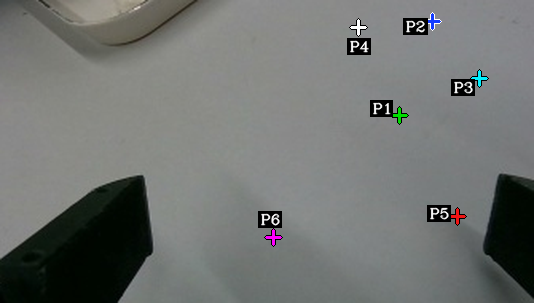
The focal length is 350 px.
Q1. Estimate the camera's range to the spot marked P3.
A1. The depth is 13.2 centimeters.

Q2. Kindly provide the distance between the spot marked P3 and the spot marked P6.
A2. Close to 10.1 centimeters.

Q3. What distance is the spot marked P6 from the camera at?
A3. Approximately 11.2 centimeters.

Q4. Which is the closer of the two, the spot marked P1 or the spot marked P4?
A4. the spot marked P1

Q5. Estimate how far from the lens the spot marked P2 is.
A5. About 15.5 centimeters from the camera.

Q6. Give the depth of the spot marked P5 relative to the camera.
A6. 10.4 centimeters or so.

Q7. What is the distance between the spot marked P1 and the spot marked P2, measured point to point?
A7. Straight line: 5.8 centimeters.

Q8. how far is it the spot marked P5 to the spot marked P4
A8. Straight line: 9.9 centimeters.

